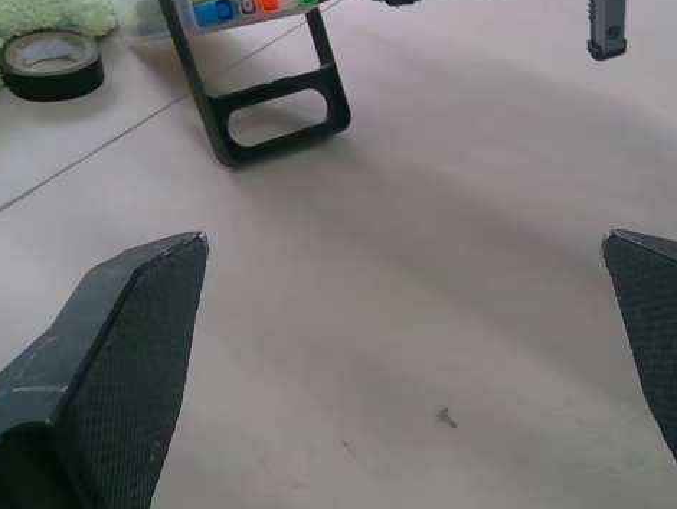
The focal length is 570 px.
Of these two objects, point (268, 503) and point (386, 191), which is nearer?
point (268, 503)

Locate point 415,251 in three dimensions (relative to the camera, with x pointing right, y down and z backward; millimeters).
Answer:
(35, -2, -258)

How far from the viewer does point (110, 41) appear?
353 mm

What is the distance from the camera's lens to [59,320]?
0.225 ft

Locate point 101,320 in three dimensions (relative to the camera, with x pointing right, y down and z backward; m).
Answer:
(-0.028, 0.008, -0.068)

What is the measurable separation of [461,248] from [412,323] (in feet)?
0.17

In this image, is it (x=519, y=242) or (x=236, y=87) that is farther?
(x=236, y=87)

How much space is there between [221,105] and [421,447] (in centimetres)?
18.7

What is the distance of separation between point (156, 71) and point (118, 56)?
0.091 ft

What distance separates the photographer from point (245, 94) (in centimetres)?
28.6

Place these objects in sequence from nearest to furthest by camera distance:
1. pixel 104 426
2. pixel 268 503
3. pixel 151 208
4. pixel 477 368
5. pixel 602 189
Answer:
pixel 104 426 < pixel 268 503 < pixel 477 368 < pixel 151 208 < pixel 602 189

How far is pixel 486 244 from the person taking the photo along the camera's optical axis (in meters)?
0.27

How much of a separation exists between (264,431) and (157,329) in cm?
12.4

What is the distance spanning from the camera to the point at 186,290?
0.09 m

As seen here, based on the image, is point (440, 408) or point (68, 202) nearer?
point (440, 408)

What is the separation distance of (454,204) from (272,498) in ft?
0.55

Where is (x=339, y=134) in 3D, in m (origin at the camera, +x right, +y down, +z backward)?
(0.001, -0.067, -0.316)

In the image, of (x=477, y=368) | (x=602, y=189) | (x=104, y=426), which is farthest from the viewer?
(x=602, y=189)

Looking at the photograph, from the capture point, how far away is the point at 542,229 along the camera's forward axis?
0.28 metres

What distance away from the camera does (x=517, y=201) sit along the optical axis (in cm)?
29.3

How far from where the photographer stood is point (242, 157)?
0.28 m

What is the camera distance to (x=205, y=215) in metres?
0.26
